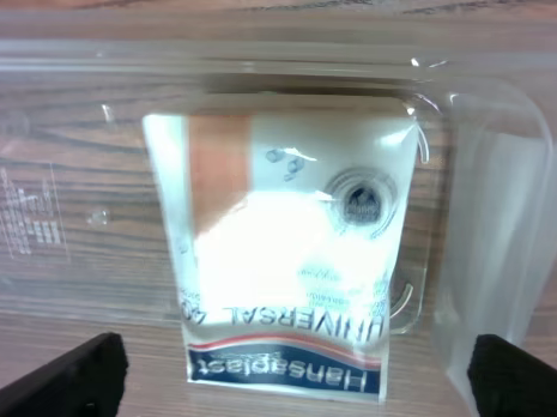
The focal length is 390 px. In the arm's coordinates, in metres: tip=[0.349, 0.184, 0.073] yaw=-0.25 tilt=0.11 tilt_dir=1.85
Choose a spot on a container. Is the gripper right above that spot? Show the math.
Container: pixel (539, 249)
Spot straight below the gripper: (298, 289)
Gap right in the image ~ 0.101 m
Gap up in the image ~ -0.004 m
Image right, in the arm's axes = (cos(yaw), sin(yaw)) = (cos(-0.25), sin(-0.25)) = (0.969, -0.247)
Image up, in the arm's axes = (-sin(yaw), cos(yaw)) = (0.247, 0.969)
Move = gap right * image right + gap up * image up = 0.101 * (0.969, -0.247) + (-0.004) * (0.247, 0.969) = (0.097, -0.029) m
Goal = tip + move = (0.349, 0.184) + (0.097, -0.029) = (0.446, 0.155) m
Distance to move = sqrt(0.097**2 + (-0.029)**2) = 0.101 m
Lined up (within 0.02 m)? 0.101 >= 0.02, so no
